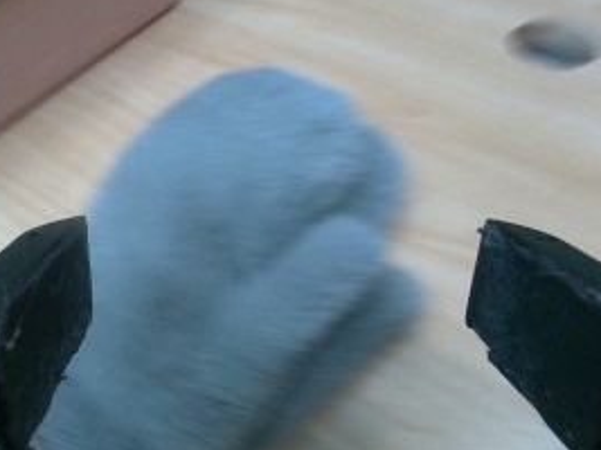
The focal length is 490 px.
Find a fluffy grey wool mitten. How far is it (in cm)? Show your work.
Pixel: (253, 298)
Edge pixels: (95, 200), (308, 413)
Size in the image = √((308 - 95)² + (413 - 200)²) = 301 px
Real size ≈ 12.0 cm
Distance from the camera = focal length · real size / size in the image = 490 · 12.0 / 301 = 19.5 cm
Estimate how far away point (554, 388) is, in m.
0.074
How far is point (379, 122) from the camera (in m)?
0.270
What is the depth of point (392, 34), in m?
0.319
